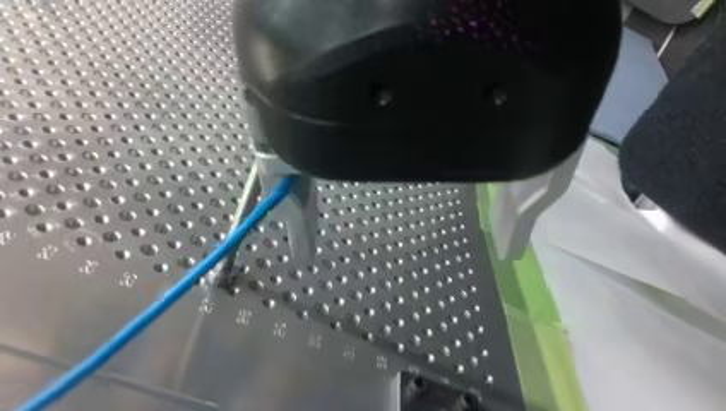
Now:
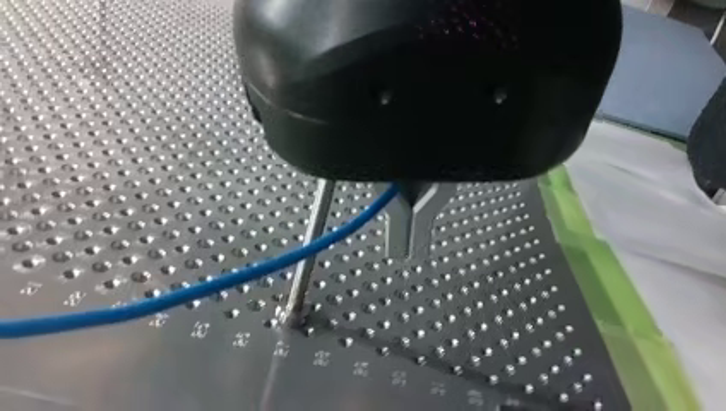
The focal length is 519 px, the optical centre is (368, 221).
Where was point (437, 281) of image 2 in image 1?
[364, 255]
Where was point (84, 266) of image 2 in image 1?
[17, 207]
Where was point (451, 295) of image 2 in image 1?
[375, 269]
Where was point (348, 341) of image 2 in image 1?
[271, 303]
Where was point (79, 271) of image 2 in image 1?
[11, 211]
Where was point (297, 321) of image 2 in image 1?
[224, 280]
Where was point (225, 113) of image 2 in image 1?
[176, 66]
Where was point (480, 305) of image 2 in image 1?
[400, 280]
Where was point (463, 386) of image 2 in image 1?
[372, 351]
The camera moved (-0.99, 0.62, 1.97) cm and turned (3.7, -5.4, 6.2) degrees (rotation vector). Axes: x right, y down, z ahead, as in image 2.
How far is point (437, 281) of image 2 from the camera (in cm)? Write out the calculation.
In image 1: (364, 255)
Lens distortion: small
With the camera's turn undone = (364, 255) rotated by (-3.7, 5.4, -6.2) degrees = (419, 287)
Disparity in x = 419 − 437 = -18 px
Pixels from centre = 419 − 368 = 51 px
Depth = (focal length × move right − pixels from centre × move ahead) / disparity = (519 × (-0.99) − 51 × 1.97) / (-18) = (-513.81 − 100.47) / (-18) = -614.28 / (-18) = 34.1 cm
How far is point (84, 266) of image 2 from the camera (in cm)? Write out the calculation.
In image 1: (17, 207)
Lens distortion: small
With the camera's turn undone = (17, 207) rotated by (-3.7, 5.4, -6.2) degrees = (86, 274)
Disparity in y = 274 − 266 = 8 px, too small to triangulate
Estimated depth ≈ 26.4 cm
